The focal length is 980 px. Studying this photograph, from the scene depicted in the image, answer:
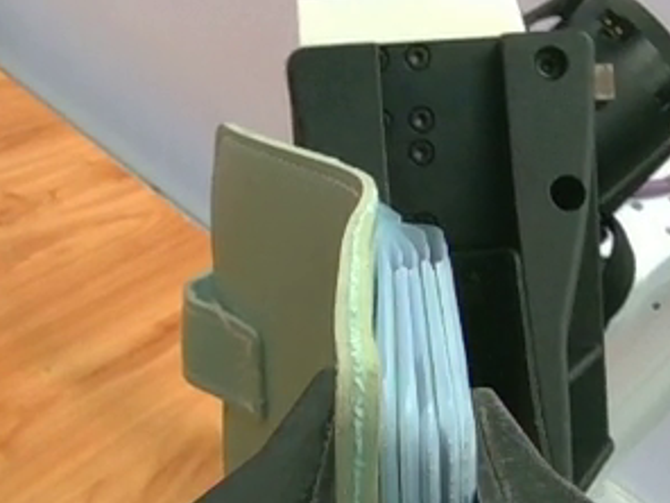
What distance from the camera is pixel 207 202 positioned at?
106.5 cm

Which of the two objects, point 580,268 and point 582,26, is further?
point 582,26

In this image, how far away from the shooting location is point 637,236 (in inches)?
15.62

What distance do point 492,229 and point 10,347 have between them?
575 millimetres

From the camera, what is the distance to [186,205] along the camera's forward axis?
1.075 metres

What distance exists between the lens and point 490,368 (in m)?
0.221

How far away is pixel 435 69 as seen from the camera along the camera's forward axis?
23.3 cm

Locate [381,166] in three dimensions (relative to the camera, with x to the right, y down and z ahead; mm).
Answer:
(11, -19, 222)

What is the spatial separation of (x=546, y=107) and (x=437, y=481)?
0.123m

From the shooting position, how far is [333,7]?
0.817ft

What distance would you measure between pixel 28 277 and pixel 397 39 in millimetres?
614

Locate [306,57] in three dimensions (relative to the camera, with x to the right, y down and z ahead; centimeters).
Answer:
(-0.6, -4.5, 22.9)

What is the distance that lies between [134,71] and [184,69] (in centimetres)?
6.1

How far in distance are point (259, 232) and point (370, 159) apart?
0.040m

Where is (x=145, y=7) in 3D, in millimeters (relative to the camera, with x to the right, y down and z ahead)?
(-189, -247, 1021)

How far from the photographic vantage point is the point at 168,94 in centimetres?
104.1

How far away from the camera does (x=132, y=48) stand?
1.043 m

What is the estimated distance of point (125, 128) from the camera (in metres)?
1.077

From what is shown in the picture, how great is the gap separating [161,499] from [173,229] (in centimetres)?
32.6
